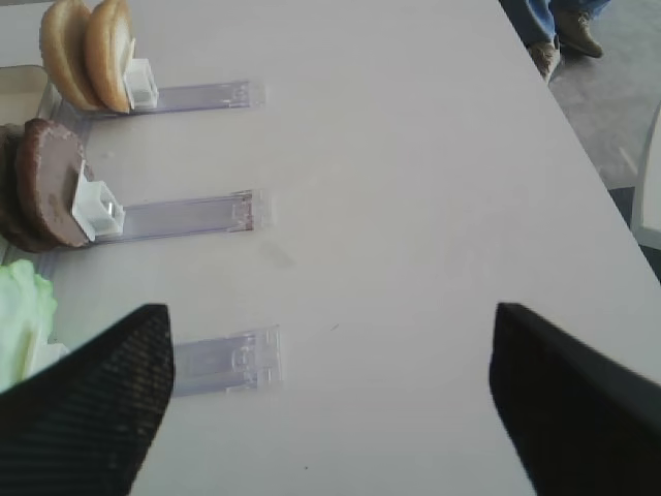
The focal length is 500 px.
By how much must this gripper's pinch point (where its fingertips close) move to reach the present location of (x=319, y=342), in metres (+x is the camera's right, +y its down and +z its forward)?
(-0.009, 0.049, 0.216)

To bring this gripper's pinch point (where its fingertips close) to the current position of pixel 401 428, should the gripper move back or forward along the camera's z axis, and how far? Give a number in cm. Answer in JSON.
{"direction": "forward", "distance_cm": 18.2}

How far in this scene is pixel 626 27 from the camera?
1.821 m

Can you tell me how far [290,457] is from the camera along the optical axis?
29.8 centimetres

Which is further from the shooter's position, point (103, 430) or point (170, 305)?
point (170, 305)

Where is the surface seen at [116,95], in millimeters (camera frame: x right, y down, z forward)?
(-187, -117, 437)

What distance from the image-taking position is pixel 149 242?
0.392 metres

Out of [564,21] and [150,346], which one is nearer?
[150,346]

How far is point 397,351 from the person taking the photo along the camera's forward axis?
1.092 ft

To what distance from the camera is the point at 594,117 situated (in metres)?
1.508

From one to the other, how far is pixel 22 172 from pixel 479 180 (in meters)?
0.330

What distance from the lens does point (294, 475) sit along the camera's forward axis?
0.956 ft

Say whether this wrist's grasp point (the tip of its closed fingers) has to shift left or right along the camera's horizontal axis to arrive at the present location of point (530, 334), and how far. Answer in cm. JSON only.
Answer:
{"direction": "right", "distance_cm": 4.0}

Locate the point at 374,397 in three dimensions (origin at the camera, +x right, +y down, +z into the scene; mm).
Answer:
(26, 103, 316)

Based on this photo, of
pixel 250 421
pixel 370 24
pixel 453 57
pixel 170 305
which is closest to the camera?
pixel 250 421

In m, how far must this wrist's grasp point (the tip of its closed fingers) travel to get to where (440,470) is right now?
0.210

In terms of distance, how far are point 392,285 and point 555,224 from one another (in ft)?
0.449

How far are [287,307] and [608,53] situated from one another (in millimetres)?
1795

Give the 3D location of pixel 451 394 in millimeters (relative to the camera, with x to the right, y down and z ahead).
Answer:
(74, 101, 316)

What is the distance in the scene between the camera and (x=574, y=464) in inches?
3.38

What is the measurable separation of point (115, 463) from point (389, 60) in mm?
487

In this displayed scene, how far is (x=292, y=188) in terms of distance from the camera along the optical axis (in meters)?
0.420

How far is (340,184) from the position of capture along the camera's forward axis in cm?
42.1

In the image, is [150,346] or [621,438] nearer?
[621,438]

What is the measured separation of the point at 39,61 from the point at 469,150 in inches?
18.06

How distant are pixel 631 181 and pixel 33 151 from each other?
1418 mm

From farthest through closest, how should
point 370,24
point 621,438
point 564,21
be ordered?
1. point 564,21
2. point 370,24
3. point 621,438
